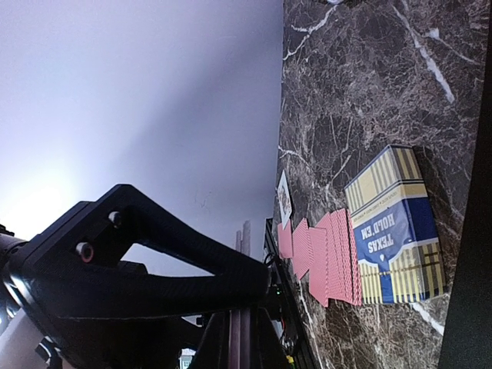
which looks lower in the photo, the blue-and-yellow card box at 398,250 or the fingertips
The fingertips.

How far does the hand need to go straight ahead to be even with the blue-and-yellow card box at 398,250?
0.037 metres.

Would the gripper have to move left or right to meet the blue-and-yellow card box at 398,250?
Right.

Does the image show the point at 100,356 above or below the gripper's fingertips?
Below.

